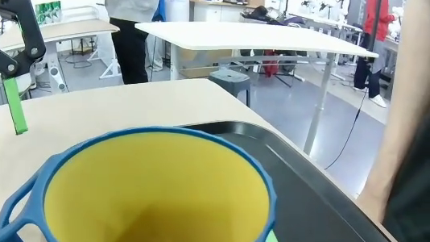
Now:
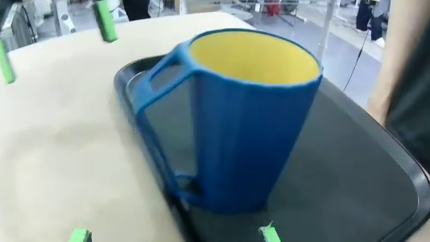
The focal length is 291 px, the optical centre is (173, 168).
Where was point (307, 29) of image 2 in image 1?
[304, 89]
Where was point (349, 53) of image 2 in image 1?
[347, 114]
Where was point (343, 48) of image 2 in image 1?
[340, 109]
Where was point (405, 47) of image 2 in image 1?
[413, 119]
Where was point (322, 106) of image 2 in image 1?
[307, 206]
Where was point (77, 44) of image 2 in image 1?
[36, 112]
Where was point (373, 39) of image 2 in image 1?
[370, 96]
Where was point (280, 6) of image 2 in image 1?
[278, 67]
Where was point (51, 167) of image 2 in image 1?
out of view
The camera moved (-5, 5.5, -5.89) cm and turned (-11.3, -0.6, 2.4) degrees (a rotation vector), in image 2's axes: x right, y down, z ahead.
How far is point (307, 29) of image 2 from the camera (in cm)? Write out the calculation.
Match in image 1: (304, 89)
Lens distortion: too large to triangulate
Depth by eye ≈ 285.8 cm
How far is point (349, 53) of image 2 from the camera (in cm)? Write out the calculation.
Match in image 1: (347, 114)
Lens distortion: too large to triangulate
Depth by eye ≈ 245.6 cm
